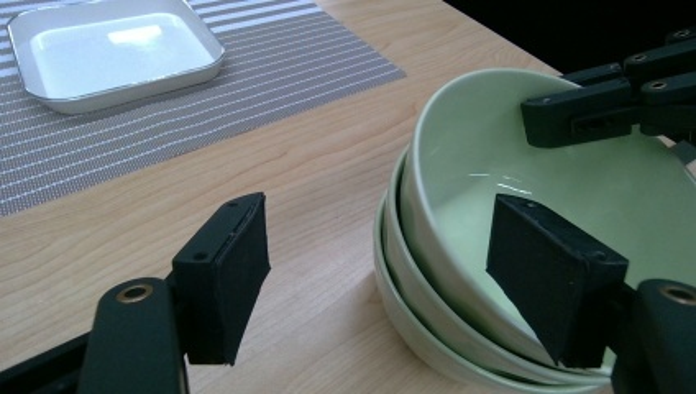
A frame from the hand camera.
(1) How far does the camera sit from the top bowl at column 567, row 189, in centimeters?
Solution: 17.5
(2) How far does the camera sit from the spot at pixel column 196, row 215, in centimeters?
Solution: 22.8
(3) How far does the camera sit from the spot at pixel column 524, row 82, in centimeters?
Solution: 15.6
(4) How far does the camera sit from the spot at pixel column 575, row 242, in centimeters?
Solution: 7.3
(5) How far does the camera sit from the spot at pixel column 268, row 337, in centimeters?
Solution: 18.8
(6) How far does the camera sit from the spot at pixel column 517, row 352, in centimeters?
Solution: 9.5
